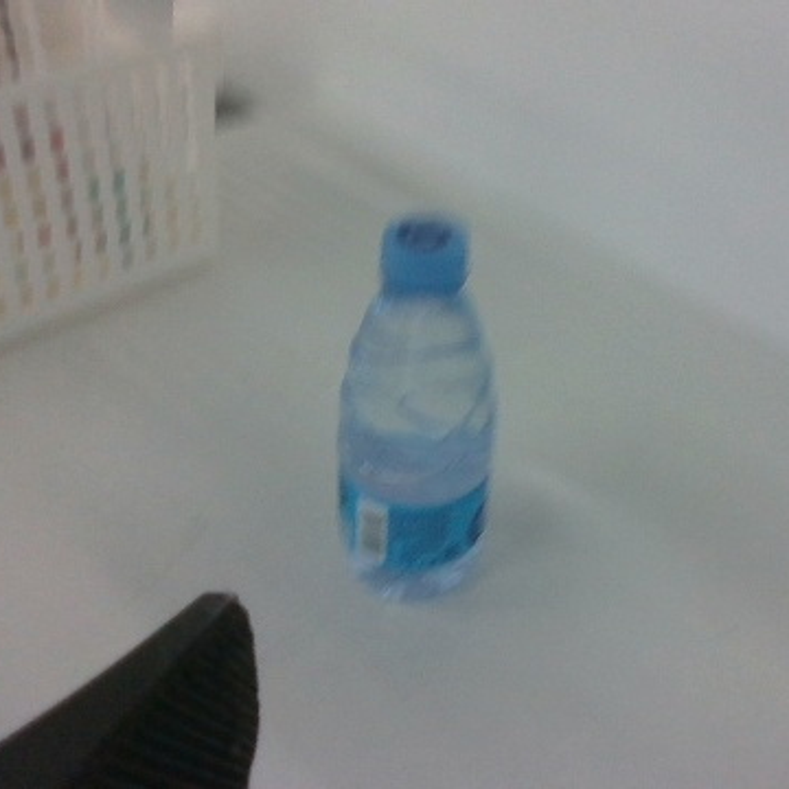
(1) Q: lateral offset of the bottle from the end effector's fingertips. Reply in plain English.
Solution: 34 mm to the left.
(2) Project the fingertip-to-bottle vector onto the approach axis: how long is it? Reply in plain English.
Solution: Approximately 241 mm.
